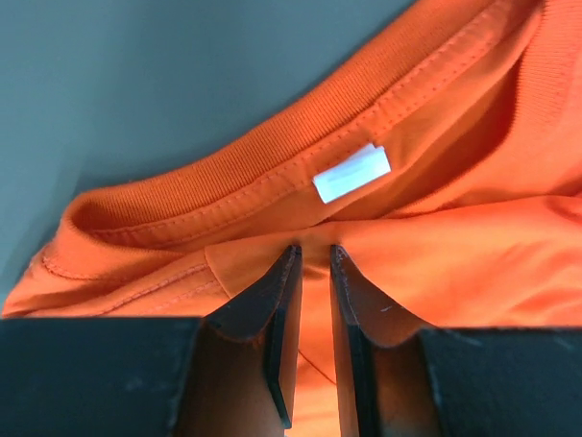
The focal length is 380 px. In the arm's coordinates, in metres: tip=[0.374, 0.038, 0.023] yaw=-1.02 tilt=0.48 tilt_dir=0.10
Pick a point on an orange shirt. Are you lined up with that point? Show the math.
Orange shirt: pixel (483, 91)
Spot straight below the gripper: (314, 255)
Offset right in the picture ≈ 0.056 m
Offset up in the picture ≈ 0.062 m
Picture right, in the arm's axes = (cos(yaw), sin(yaw)) = (cos(-1.02), sin(-1.02)) = (0.523, -0.852)
Picture up, in the arm's axes = (-sin(yaw), cos(yaw)) = (0.852, 0.523)
Move = offset right × picture right + offset up × picture up = 0.056 × (0.523, -0.852) + 0.062 × (0.852, 0.523) = (0.082, -0.015) m
New position = tip + move = (0.374, 0.038) + (0.082, -0.015) = (0.456, 0.023) m
Distance to move = √(0.082² + (-0.015)²) = 0.083 m
Lined up (within 0.02 m)? 0.083 ≥ 0.02, so no
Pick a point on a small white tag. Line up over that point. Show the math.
Small white tag: pixel (368, 163)
Spot straight below the gripper: (314, 255)
Offset right in the picture ≈ 0.018 m
Offset up in the picture ≈ 0.039 m
Picture right, in the arm's axes = (cos(yaw), sin(yaw)) = (cos(-1.02), sin(-1.02)) = (0.523, -0.852)
Picture up, in the arm's axes = (-sin(yaw), cos(yaw)) = (0.852, 0.523)
Move = offset right × picture right + offset up × picture up = 0.018 × (0.523, -0.852) + 0.039 × (0.852, 0.523) = (0.043, 0.005) m
New position = tip + move = (0.374, 0.038) + (0.043, 0.005) = (0.417, 0.043) m
Distance to move = √(0.043² + 0.005²) = 0.043 m
Already lined up (within 0.02 m)? 0.043 ≥ 0.02, so no
